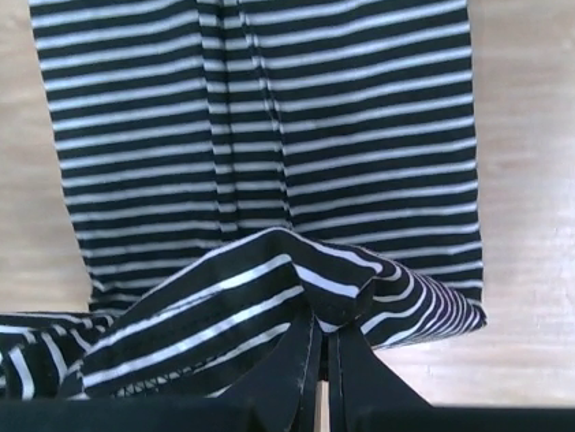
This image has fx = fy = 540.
Operator: Please estimate how far pixel (301, 371) lies from pixel (396, 382). In centimetres, please. Use a full sentence.
Robot: Measured in 3D, the distance from pixel (301, 371) to pixel (396, 382) is 1.7 centimetres.
Operator: Please estimate how far pixel (357, 26) lies from pixel (224, 317). In centimetres, please. Use a full sentence.
Robot: Measured in 3D, the distance from pixel (357, 26) to pixel (224, 317) is 14.3 centimetres.
Operator: Please estimate how far pixel (159, 66) lies from pixel (480, 371). In centimetres, please. Use a full sentence.
Robot: Measured in 3D, the distance from pixel (159, 66) to pixel (480, 371) is 21.5 centimetres.
Operator: How much farther off is pixel (159, 66) than pixel (216, 358) in centimetres? Use a full sentence.
Robot: Subtracting the depth of pixel (216, 358) from that of pixel (159, 66) gives 10.9 centimetres.
Operator: camera to pixel (357, 26) longer than camera to pixel (301, 371)? Answer yes or no.
Robot: Yes.
Operator: Pixel (396, 382) and pixel (224, 317): how much farther off is the second one in centimetres? Tell me briefly.
Robot: Relative to pixel (396, 382), pixel (224, 317) is further back by 6.2 centimetres.
Operator: Depth estimate for pixel (480, 371), please. In centimetres, please. Tell me briefly.
Robot: The scene depth at pixel (480, 371) is 25.6 centimetres.
